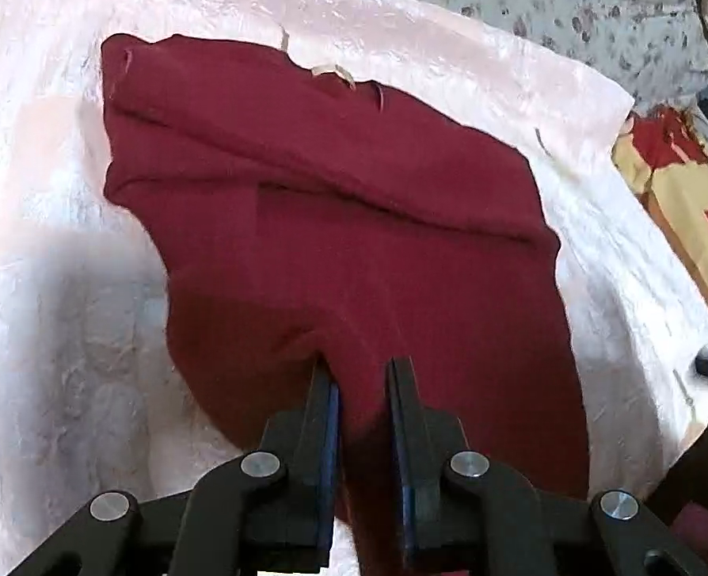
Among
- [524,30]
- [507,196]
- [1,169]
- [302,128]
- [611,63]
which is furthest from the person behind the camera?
[611,63]

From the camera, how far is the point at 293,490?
7.7 cm

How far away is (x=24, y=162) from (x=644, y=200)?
76.9cm

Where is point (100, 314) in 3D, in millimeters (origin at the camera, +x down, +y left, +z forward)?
(14, 123, 216)

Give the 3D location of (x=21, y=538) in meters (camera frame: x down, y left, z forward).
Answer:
(0.108, 0.140, 0.151)

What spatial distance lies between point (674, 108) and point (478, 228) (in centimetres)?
79.8

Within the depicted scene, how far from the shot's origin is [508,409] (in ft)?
0.971

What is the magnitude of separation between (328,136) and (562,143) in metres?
0.458

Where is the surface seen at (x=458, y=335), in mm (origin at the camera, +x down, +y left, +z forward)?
(31, -67, 308)

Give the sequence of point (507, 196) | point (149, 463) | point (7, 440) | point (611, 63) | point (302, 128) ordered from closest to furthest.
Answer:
point (7, 440) < point (149, 463) < point (302, 128) < point (507, 196) < point (611, 63)

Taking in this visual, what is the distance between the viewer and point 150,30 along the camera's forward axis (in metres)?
0.362

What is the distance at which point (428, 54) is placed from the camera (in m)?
0.513

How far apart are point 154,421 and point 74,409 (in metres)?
0.039

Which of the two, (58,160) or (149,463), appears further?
(58,160)

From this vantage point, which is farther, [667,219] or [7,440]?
[667,219]

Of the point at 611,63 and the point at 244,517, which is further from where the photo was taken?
the point at 611,63

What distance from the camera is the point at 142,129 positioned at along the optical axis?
0.840 feet

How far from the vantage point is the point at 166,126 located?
0.853 ft

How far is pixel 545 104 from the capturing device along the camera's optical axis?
61.9 centimetres

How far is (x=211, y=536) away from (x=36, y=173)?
25.6 cm

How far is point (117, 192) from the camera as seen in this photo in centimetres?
24.8

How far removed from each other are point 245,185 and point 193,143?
4.0 cm

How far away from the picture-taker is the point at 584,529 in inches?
2.66
